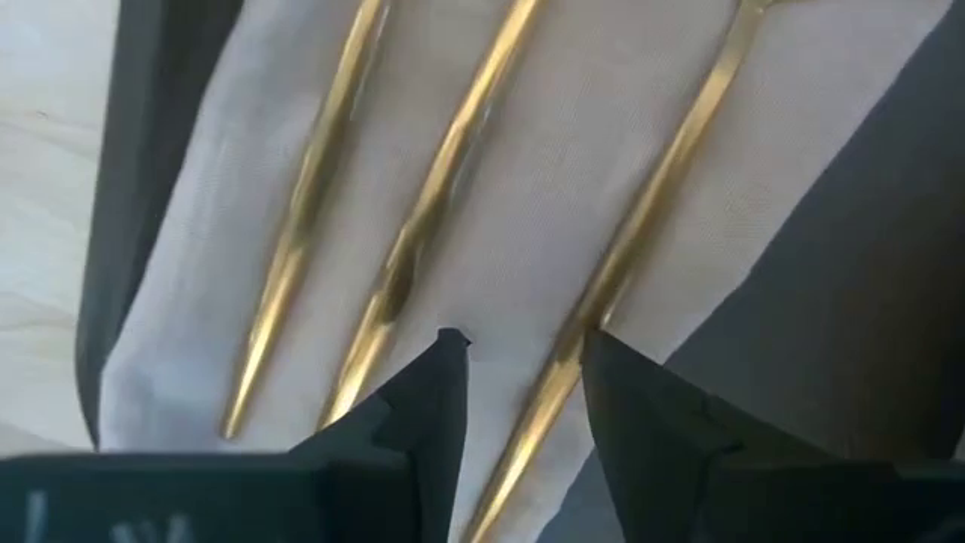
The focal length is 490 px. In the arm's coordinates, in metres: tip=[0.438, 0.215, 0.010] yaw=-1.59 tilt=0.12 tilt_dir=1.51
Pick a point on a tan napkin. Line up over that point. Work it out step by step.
Tan napkin: at (498, 166)
Where the gripper would land: (529, 347)
Error right in the image ≈ -0.008 m
Error up in the image ≈ 0.041 m
Image right, in the arm's axes = (cos(yaw), sin(yaw)) = (cos(-1.59), sin(-1.59)) = (-0.019, -1.000)
Image up, in the arm's axes = (-sin(yaw), cos(yaw)) = (1.000, -0.019)
Move = error right × image right + error up × image up = -0.008 × (-0.019, -1.000) + 0.041 × (1.000, -0.019) = (0.041, 0.007) m
Target = tip + move = (0.438, 0.215) + (0.041, 0.007) = (0.479, 0.222) m
Distance to move = √(0.041² + 0.007²) = 0.042 m
Lined up before moving (within 0.02 m)? 0.042 ≥ 0.02, so no
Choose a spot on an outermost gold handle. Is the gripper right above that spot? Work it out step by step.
Outermost gold handle: at (561, 370)
Where the gripper would land: (529, 347)
Error right in the image ≈ 0.008 m
Error up in the image ≈ -0.006 m
Image right, in the arm's axes = (cos(yaw), sin(yaw)) = (cos(-1.59), sin(-1.59)) = (-0.019, -1.000)
Image up, in the arm's axes = (-sin(yaw), cos(yaw)) = (1.000, -0.019)
Move = error right × image right + error up × image up = 0.008 × (-0.019, -1.000) + (-0.006) × (1.000, -0.019) = (-0.006, -0.008) m
Target = tip + move = (0.438, 0.215) + (-0.006, -0.008) = (0.432, 0.207) m
Distance to move = √((-0.006)² + (-0.008)²) = 0.010 m
Lined up (within 0.02 m)? 0.010 < 0.02, so yes
